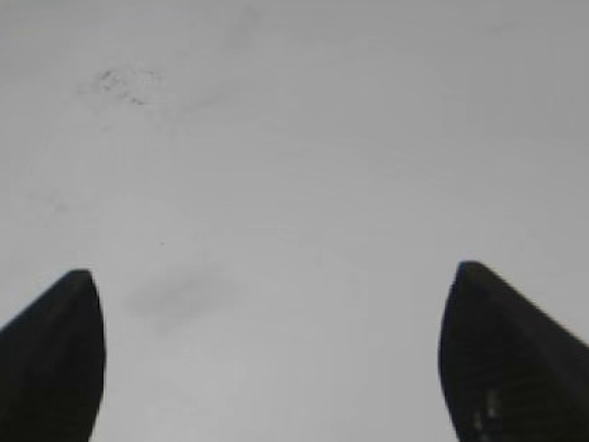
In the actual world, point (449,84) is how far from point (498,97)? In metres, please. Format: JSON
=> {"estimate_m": 0.031}
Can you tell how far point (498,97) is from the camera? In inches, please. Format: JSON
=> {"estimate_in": 16.7}
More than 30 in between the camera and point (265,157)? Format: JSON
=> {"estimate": false}
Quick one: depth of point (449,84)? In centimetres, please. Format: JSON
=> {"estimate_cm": 43.5}
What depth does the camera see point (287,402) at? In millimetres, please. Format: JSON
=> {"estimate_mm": 339}
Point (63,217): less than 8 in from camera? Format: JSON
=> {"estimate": false}
